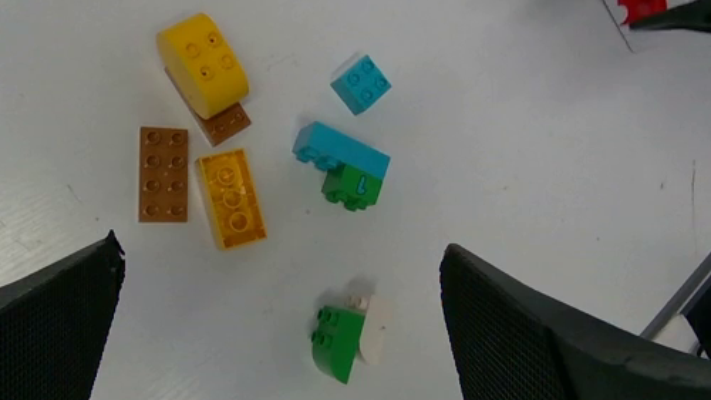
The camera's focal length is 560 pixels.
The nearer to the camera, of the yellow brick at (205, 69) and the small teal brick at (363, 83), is the yellow brick.
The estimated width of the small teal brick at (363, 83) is 0.036 m.
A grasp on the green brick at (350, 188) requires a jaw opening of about 0.027 m.
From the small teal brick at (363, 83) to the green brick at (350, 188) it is 0.084 m.
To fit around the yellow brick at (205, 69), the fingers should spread 0.042 m.
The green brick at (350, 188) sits 0.392 m from the camera.
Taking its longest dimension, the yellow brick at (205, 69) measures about 0.060 m.
